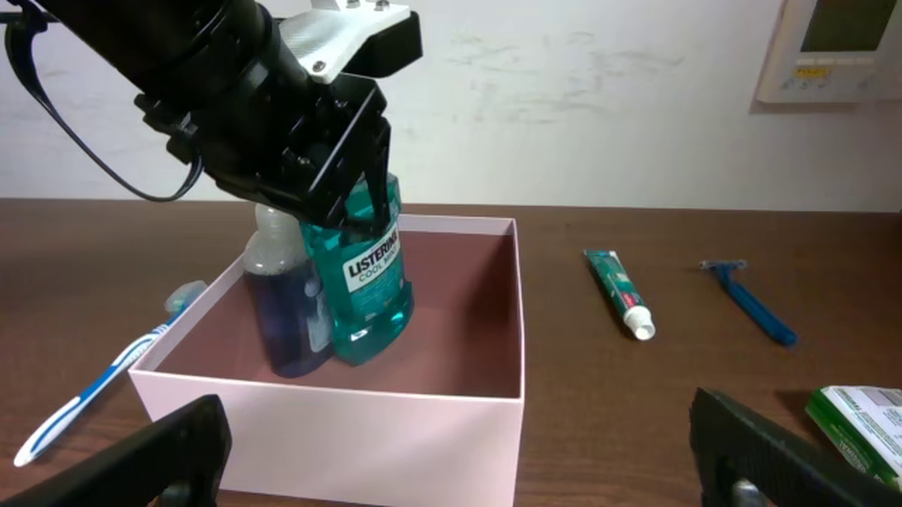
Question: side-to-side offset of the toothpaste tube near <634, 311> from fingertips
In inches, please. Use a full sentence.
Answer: Lining my fingers up with the toothpaste tube near <634, 311> takes a sideways move of 6.1 in to the right.

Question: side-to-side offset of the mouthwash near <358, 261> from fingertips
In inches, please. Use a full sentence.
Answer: Lining my fingers up with the mouthwash near <358, 261> takes a sideways move of 2.3 in to the left.

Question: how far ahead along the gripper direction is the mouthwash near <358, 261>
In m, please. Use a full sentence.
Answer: Projected onto the approach axis, the distance from the fingertips to the mouthwash near <358, 261> comes to 0.197 m.

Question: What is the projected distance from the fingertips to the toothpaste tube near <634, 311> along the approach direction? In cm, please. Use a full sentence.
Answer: The approach depth from the fingertips to the toothpaste tube near <634, 311> is about 25.5 cm.

